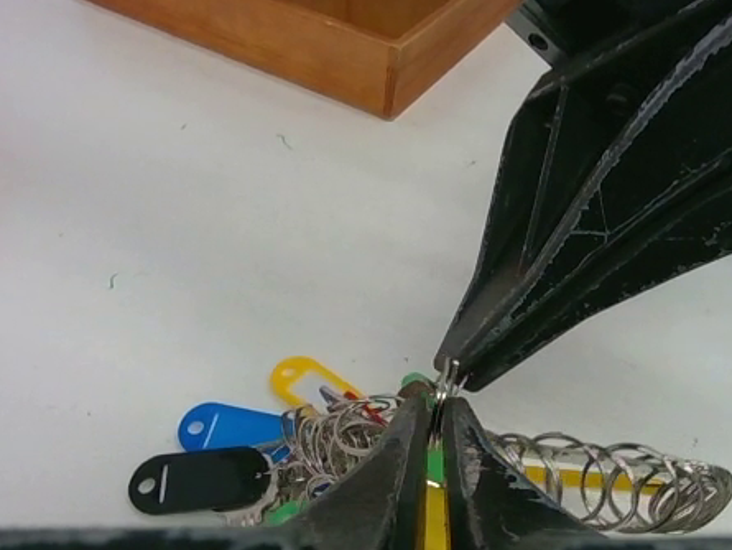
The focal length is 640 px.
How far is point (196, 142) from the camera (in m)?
0.361
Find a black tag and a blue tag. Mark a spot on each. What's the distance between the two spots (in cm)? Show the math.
Black tag: pixel (209, 478), depth ~ 22.5 cm
Blue tag: pixel (213, 427), depth ~ 24.0 cm
Difference across the image ~ 1.6 cm
Depth difference = 24.0 - 22.5 = 1.5 cm
Straight-line distance = sqrt(difference across the image**2 + depth difference**2) = sqrt(1.6**2 + 1.5**2) = 2.2 cm
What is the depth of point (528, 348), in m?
0.157
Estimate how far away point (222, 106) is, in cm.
38.9
